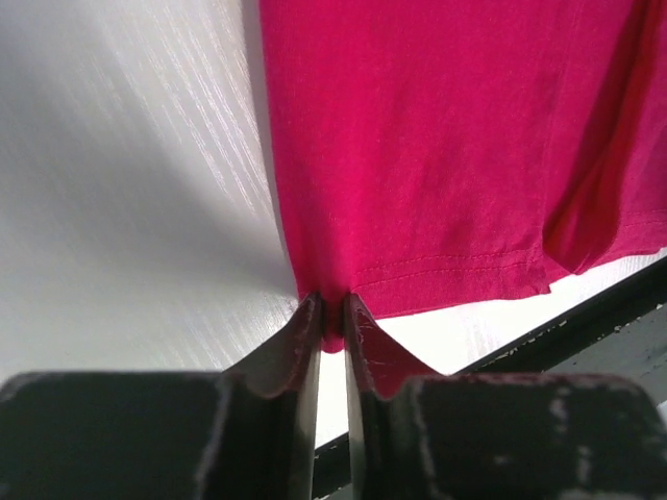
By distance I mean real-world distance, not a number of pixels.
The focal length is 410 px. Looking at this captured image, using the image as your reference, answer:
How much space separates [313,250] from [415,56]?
67mm

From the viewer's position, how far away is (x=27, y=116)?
0.096 meters

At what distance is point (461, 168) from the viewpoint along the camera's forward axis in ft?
0.465

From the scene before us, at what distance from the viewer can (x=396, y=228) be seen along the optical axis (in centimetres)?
14.5

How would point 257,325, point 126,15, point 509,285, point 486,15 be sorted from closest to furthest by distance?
1. point 126,15
2. point 486,15
3. point 257,325
4. point 509,285

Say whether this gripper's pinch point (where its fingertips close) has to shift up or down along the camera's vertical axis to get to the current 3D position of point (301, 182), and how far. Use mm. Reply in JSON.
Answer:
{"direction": "up", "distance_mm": 38}

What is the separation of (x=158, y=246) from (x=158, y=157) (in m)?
0.028

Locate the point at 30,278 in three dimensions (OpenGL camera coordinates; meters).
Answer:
(-0.087, -0.008, -0.113)

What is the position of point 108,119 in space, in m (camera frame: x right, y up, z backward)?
(-0.058, 0.033, -0.103)

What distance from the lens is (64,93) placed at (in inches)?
3.80

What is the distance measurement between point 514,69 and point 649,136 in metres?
0.072

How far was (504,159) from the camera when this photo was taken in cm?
14.6

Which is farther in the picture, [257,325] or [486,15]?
[257,325]

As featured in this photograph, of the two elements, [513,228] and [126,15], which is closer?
[126,15]

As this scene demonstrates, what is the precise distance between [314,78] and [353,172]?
1.21 inches

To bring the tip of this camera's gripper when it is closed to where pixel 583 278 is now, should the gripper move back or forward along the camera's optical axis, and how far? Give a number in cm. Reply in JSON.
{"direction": "forward", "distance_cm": 6.0}

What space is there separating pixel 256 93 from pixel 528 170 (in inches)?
4.07

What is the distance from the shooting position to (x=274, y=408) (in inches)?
1.69

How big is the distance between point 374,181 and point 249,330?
0.231 feet

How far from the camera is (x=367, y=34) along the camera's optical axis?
11.1 centimetres

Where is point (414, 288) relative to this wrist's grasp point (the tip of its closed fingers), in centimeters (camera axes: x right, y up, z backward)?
(3.3, 0.3, -0.7)

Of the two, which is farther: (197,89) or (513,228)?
(513,228)

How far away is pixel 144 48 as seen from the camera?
0.098 m

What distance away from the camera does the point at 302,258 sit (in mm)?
138

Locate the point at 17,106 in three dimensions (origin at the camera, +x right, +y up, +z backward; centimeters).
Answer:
(-7.5, 3.4, -9.4)

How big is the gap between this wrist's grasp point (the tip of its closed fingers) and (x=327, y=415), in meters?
0.071

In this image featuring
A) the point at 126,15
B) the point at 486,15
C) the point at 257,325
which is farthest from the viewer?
the point at 257,325
